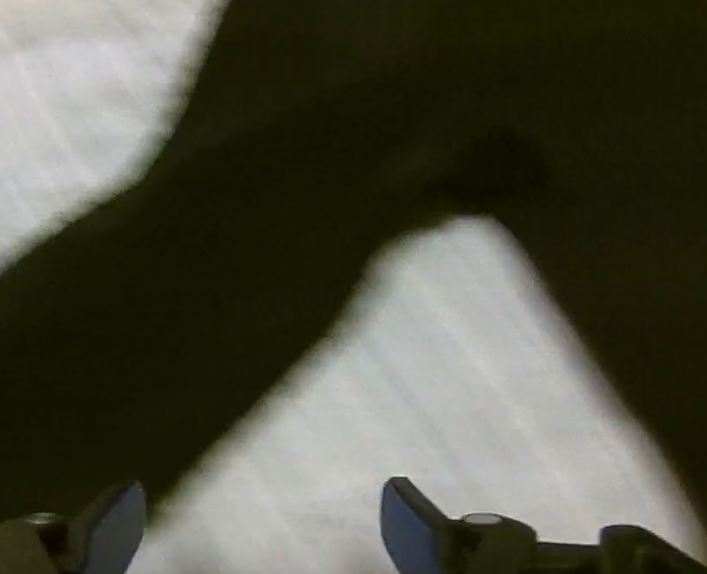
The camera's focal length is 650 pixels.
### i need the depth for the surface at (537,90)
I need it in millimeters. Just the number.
286

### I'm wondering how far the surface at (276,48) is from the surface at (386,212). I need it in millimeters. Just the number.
103

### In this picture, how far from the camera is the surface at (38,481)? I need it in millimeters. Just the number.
236

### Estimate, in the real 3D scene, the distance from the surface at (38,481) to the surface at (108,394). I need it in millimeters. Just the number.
48

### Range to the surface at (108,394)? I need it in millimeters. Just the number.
249

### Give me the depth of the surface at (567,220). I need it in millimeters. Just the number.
269

